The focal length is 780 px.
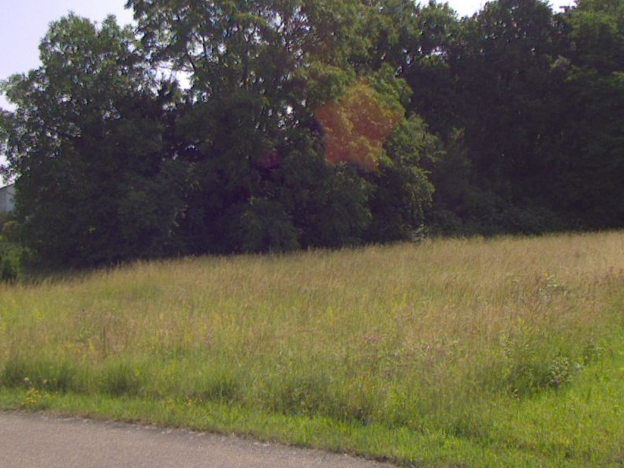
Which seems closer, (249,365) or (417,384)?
(417,384)

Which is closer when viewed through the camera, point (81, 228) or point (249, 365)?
point (249, 365)

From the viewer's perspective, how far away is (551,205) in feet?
229

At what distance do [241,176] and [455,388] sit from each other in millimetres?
37915

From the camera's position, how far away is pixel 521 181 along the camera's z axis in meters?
73.5

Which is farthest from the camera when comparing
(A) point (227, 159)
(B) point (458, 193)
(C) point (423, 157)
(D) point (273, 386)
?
(B) point (458, 193)

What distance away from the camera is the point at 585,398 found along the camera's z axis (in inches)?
295

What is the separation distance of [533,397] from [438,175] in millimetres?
56612

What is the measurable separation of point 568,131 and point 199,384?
231 ft

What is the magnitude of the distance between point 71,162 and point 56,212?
3.51 m

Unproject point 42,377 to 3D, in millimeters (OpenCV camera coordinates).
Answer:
(-3184, 1635, 8904)

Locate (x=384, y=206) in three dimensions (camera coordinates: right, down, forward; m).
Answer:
(5.08, -1.94, 57.87)

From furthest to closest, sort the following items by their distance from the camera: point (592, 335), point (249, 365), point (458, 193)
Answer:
point (458, 193), point (592, 335), point (249, 365)

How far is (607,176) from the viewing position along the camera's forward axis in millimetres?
70028

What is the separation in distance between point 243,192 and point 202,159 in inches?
294

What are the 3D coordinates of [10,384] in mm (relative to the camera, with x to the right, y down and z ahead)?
(-3600, 1728, 8960)

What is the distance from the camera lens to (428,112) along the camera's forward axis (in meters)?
70.4

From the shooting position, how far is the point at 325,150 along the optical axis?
56051mm

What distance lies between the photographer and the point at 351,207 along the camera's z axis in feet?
152

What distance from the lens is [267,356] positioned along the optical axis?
355 inches

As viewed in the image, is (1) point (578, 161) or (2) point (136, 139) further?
(1) point (578, 161)

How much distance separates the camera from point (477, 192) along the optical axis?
6870cm

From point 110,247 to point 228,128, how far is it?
373 inches
